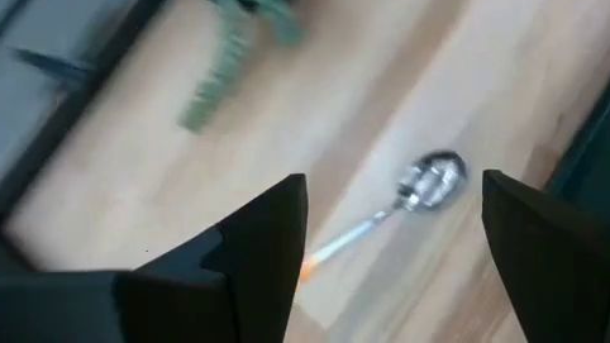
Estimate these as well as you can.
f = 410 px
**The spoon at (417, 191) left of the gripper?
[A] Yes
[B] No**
B

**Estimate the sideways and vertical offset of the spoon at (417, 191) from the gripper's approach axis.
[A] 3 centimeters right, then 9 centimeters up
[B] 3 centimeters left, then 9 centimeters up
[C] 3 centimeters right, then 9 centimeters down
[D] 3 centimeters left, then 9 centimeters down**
C

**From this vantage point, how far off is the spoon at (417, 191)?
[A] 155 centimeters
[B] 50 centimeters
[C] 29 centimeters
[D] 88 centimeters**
C

